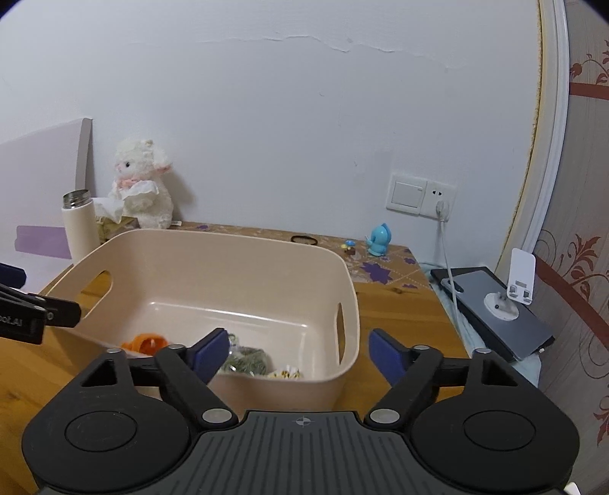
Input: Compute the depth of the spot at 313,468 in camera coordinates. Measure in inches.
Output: 1.7 in
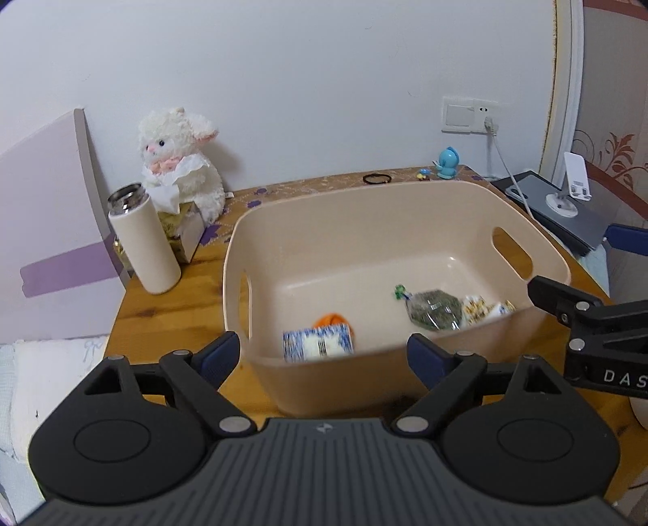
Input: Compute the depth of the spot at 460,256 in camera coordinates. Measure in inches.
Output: 15.0 in
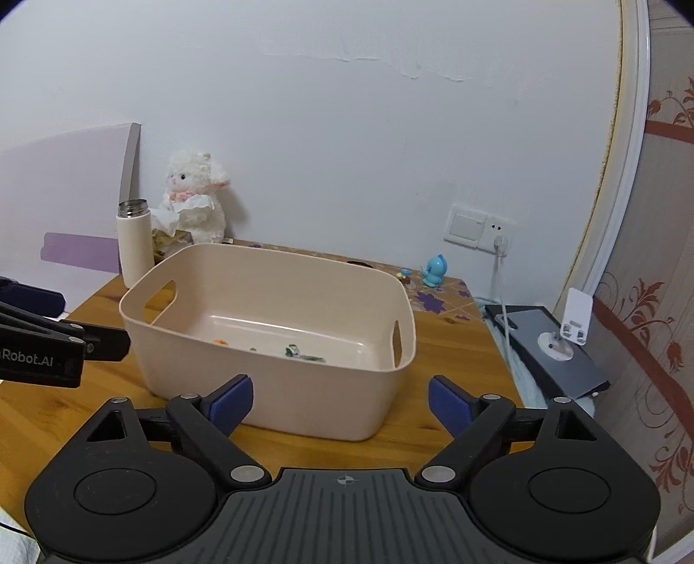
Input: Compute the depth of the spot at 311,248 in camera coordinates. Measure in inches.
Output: 29.4 in
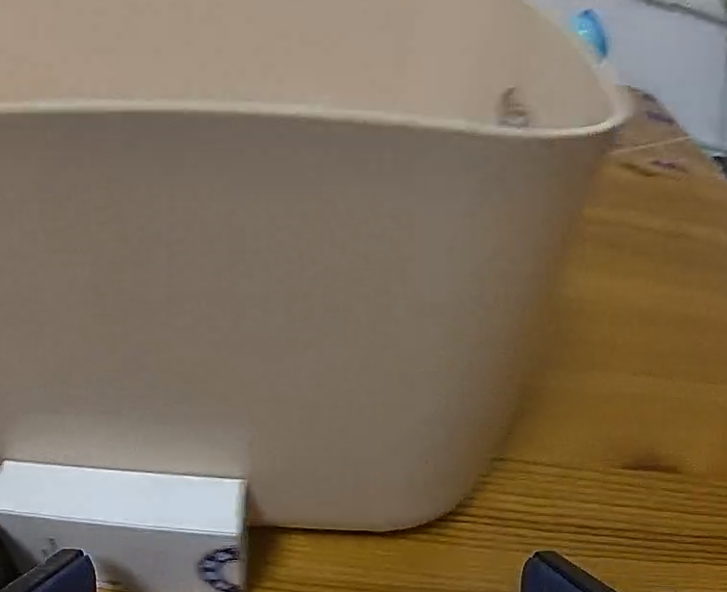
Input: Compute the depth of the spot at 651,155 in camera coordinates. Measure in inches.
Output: 18.1 in
